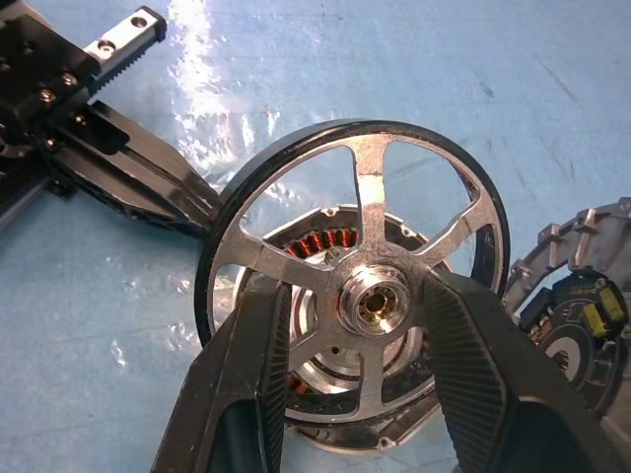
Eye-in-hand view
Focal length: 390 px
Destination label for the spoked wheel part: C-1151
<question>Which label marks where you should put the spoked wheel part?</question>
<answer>The spoked wheel part should go to the place labelled C-1151.</answer>
<question>Is pixel x=70, y=447 further back in the scene than pixel x=314, y=76?</question>
<answer>No</answer>
<question>Quick one: depth of the spot seen at x=581, y=306?</question>
<answer>Around 115 mm</answer>
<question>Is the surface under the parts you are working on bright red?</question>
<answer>No, the surface under the parts is light blue.</answer>
<question>Of pixel x=103, y=341 and the spot seen at x=360, y=286, which lies nearer to the camera?</question>
<answer>The spot seen at x=360, y=286</answer>
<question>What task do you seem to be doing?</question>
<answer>Assembling or disassembling a motor</answer>
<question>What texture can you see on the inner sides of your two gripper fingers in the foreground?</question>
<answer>They have fine parallel ridges running across them.</answer>
